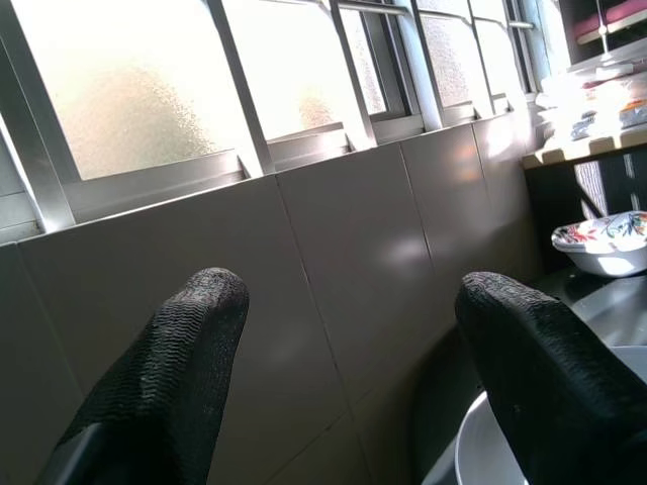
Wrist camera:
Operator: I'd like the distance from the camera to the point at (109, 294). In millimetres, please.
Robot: 262 mm
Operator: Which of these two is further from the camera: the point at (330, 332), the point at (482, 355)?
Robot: The point at (330, 332)
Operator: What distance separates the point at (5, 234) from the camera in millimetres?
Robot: 278 mm
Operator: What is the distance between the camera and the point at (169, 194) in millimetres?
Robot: 386 mm
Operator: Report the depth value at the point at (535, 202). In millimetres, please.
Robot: 776 mm
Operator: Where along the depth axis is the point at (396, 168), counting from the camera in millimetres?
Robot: 504 mm
